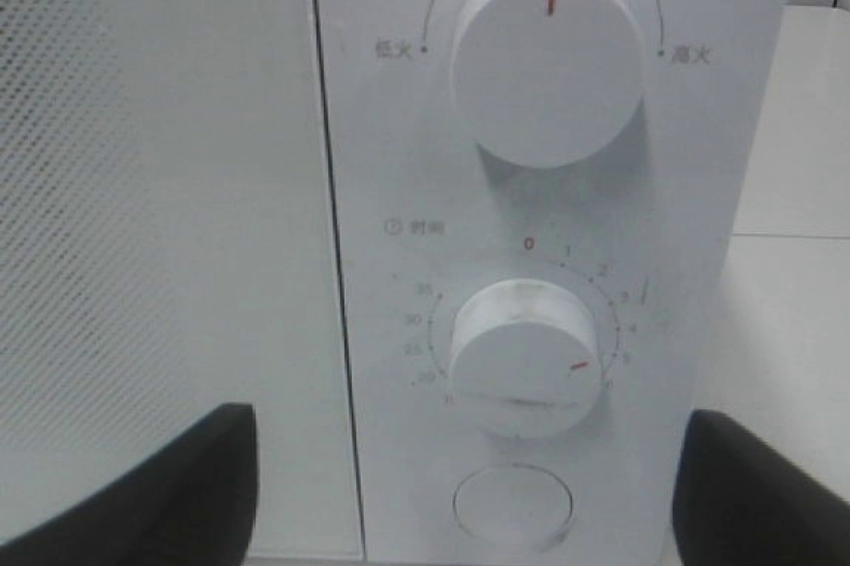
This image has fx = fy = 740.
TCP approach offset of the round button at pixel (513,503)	3.1 in
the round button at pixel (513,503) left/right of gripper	right
